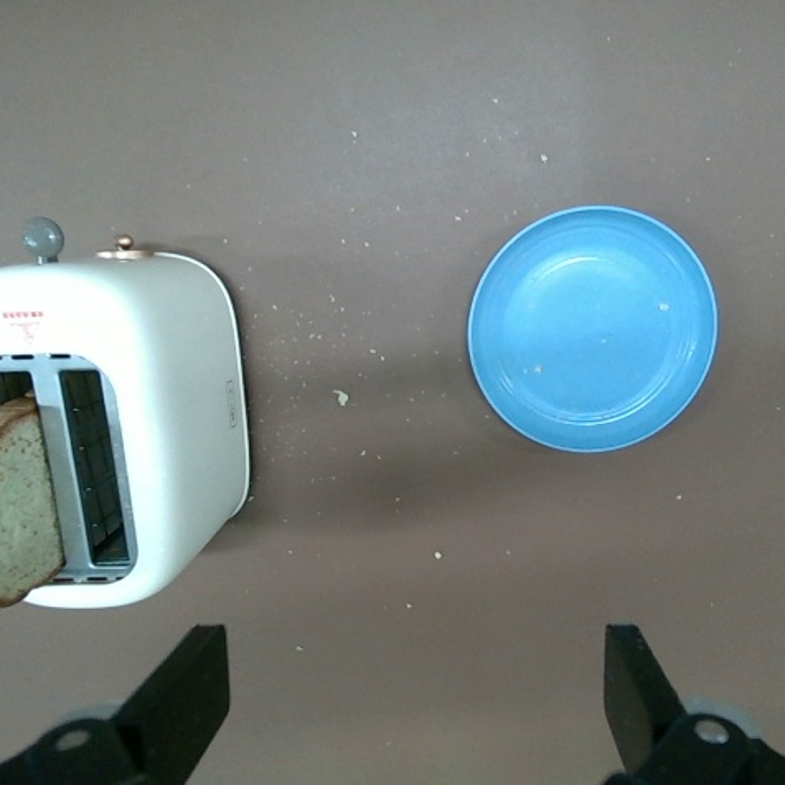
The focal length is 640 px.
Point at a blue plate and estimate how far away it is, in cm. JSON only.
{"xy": [594, 307], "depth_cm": 52.2}
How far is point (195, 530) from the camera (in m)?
0.437
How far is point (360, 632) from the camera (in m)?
0.600
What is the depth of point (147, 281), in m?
0.411
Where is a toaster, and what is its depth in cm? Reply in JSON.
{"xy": [121, 343], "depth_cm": 37.2}
